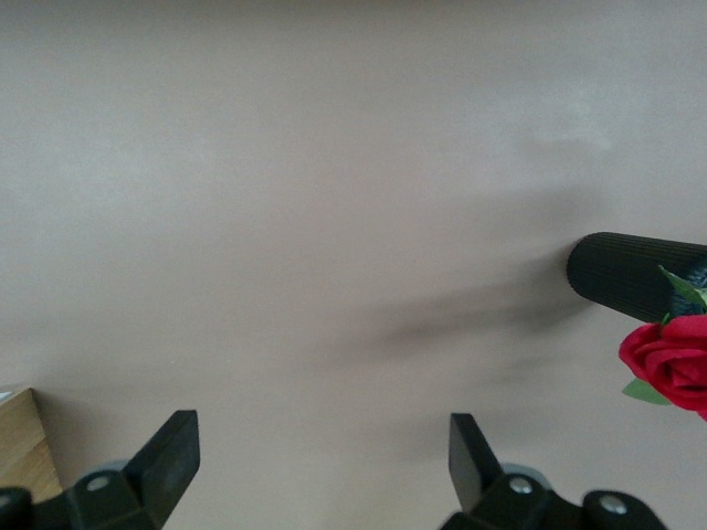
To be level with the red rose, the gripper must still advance 84 millimeters.
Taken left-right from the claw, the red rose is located 195 millimeters right.
